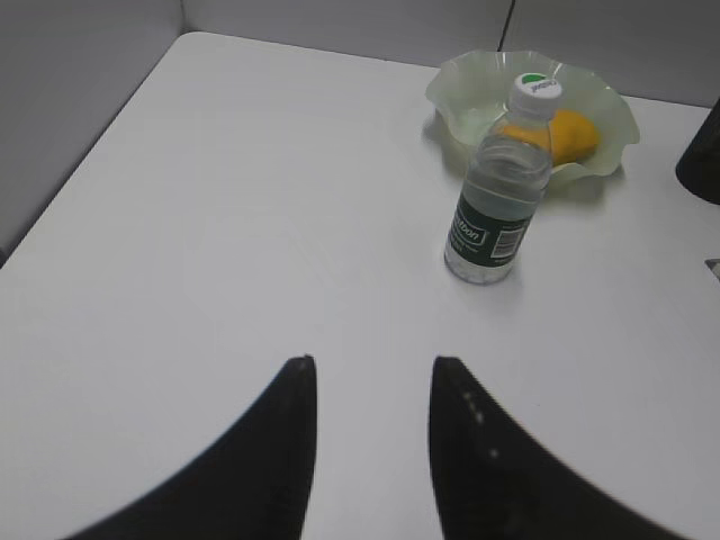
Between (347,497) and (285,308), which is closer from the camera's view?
(347,497)

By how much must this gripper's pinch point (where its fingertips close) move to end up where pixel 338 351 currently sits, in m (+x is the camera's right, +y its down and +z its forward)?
(-0.019, 0.039, 0.287)

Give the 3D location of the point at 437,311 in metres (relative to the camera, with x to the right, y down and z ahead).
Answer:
(0.062, 0.048, 0.441)

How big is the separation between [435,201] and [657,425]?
10.12 inches

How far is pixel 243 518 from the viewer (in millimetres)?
64

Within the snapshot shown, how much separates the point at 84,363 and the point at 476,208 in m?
0.295

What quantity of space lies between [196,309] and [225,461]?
0.359 metres

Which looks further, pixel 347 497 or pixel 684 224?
pixel 684 224

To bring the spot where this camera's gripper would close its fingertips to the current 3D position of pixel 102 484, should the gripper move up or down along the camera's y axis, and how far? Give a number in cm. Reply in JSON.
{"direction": "down", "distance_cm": 10.4}

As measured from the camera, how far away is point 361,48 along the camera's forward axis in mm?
696

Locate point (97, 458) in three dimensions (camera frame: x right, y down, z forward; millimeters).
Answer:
(-160, 127, 341)

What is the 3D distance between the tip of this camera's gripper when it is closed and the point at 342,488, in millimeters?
249

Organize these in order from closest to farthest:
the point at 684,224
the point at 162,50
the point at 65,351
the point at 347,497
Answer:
1. the point at 347,497
2. the point at 65,351
3. the point at 684,224
4. the point at 162,50

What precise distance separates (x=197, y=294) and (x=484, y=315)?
0.226 m

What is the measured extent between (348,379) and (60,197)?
0.996ft

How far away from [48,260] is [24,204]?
5.4 cm

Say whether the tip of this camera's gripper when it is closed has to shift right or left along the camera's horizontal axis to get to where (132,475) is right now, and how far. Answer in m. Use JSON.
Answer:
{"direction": "left", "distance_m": 0.140}

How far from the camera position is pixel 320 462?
351 millimetres

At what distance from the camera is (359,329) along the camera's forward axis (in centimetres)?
42.2

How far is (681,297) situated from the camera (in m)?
0.474

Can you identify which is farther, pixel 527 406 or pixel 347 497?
pixel 527 406

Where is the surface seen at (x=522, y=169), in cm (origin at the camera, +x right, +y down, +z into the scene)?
(11.0, -5.5, 37.5)

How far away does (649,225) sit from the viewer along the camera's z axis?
1.751 feet

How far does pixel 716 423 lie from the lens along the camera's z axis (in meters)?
0.395

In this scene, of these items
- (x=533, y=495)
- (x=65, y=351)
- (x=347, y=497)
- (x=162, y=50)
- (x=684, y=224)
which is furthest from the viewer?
(x=162, y=50)

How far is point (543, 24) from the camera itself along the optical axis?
64.9cm

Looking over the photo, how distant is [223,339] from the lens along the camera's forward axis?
40.6 centimetres
